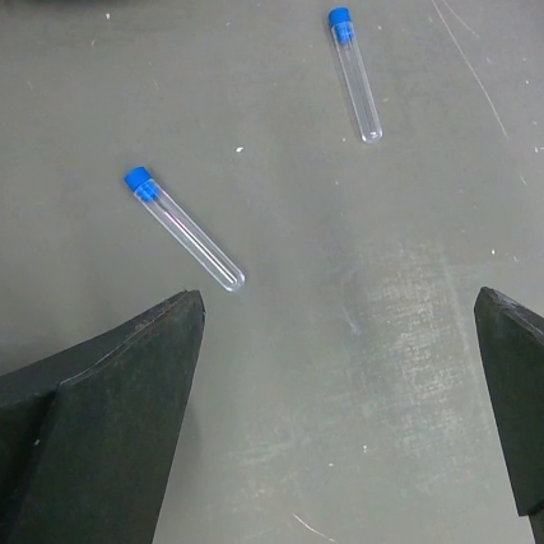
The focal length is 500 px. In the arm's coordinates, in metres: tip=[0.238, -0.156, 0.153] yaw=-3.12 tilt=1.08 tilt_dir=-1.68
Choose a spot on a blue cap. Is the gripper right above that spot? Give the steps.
Blue cap: at (340, 18)
Where the gripper would land: (282, 319)
Offset right in the picture ≈ 0.031 m
Offset up in the picture ≈ 0.181 m
Picture right, in the arm's axes = (cos(yaw), sin(yaw)) = (cos(-3.12), sin(-3.12)) = (-1.000, -0.022)
Picture up, in the arm's axes = (-sin(yaw), cos(yaw)) = (0.022, -1.000)
Move = offset right · picture right + offset up · picture up = 0.031 · (-1.000, -0.022) + 0.181 · (0.022, -1.000) = (-0.027, -0.182) m
New position = tip + move = (0.238, -0.156) + (-0.027, -0.182) = (0.211, -0.338) m
Distance to move = √((-0.027)² + (-0.182)²) = 0.184 m
Lined up (within 0.02 m)? 0.184 ≥ 0.02, so no
